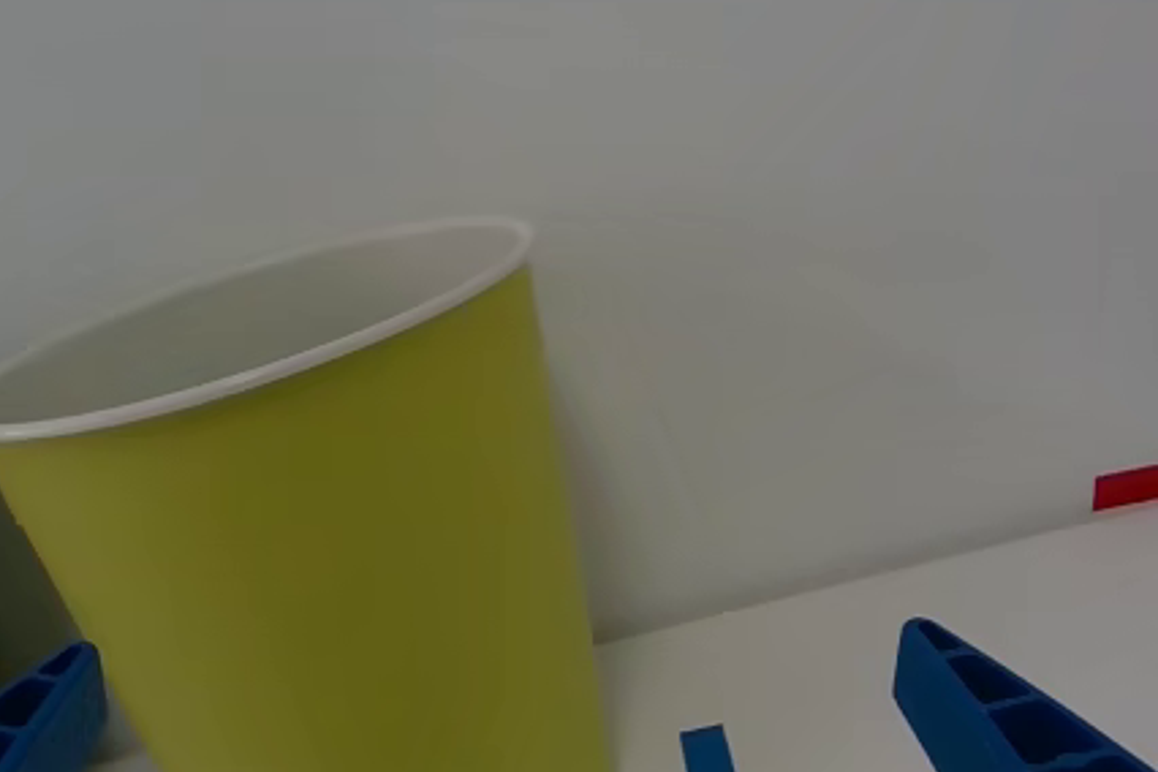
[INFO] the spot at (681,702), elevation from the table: 0.0 cm
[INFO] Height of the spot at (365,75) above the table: 29.2 cm
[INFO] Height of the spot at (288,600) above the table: 15.9 cm
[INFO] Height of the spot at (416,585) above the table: 14.9 cm
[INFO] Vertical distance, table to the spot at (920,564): 0.0 cm
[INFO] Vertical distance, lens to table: 29.5 cm
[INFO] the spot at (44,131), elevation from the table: 30.6 cm
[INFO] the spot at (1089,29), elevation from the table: 23.1 cm
